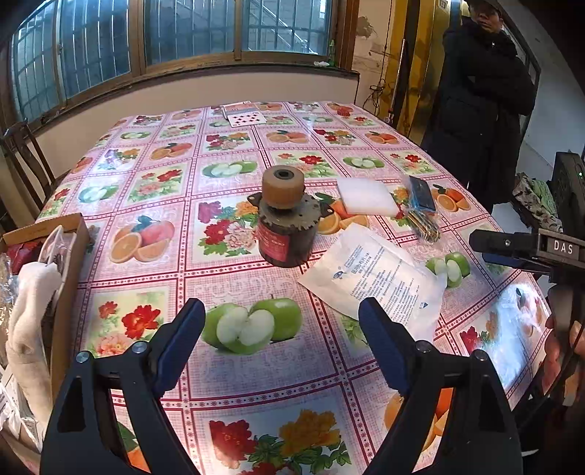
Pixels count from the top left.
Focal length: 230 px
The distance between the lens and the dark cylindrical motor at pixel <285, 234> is 0.190 m.
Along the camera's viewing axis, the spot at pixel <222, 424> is 0.119 m out.
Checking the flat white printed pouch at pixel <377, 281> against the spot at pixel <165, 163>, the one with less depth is the flat white printed pouch at pixel <377, 281>.
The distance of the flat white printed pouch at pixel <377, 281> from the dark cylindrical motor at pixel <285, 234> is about 0.107 m.
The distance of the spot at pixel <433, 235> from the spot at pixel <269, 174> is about 0.228 m.
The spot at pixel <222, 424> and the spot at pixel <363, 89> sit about 1.714 m from each other.
